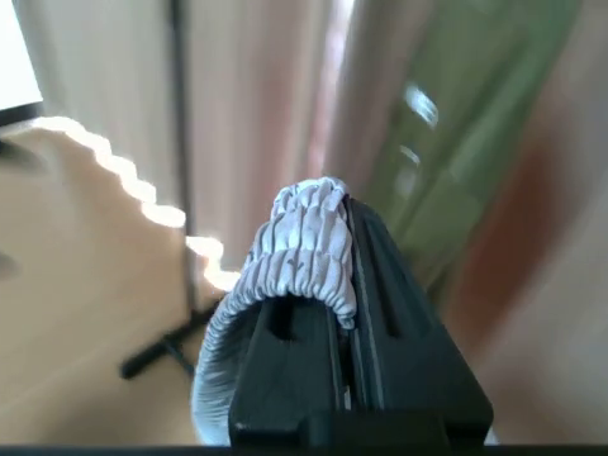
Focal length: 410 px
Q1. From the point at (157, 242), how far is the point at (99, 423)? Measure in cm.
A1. 50

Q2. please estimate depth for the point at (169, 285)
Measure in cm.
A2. 108

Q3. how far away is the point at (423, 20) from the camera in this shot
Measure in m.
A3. 0.46

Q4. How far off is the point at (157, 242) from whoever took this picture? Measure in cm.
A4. 118

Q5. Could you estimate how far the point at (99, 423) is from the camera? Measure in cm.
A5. 83

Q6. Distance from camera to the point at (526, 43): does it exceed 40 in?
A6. no

